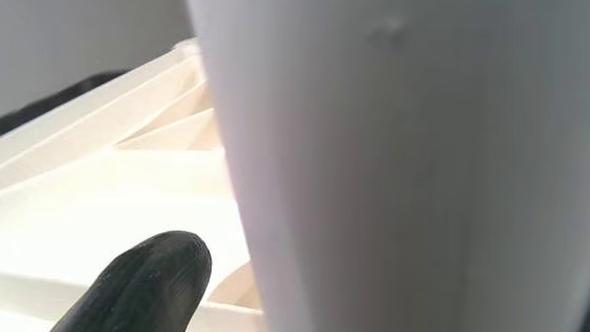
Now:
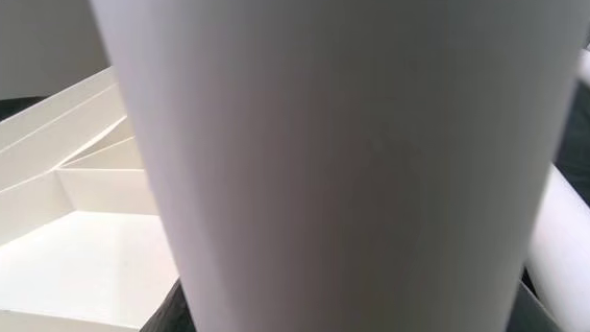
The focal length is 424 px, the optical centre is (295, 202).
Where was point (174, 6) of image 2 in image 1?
out of view
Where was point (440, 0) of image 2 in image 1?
out of view
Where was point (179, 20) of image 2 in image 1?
out of view
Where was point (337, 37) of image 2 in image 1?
out of view
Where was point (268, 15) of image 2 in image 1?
out of view
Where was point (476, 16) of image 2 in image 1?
out of view
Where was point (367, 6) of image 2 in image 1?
out of view
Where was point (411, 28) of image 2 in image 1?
out of view
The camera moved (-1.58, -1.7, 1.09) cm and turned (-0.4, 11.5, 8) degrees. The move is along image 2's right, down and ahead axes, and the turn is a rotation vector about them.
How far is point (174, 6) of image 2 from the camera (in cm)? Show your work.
Same point in image 1: out of view, so can't triangulate
Depth ≈ 4.4 cm
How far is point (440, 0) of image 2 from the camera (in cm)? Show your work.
Same point in image 1: out of view, so can't triangulate
Depth ≈ 4.0 cm
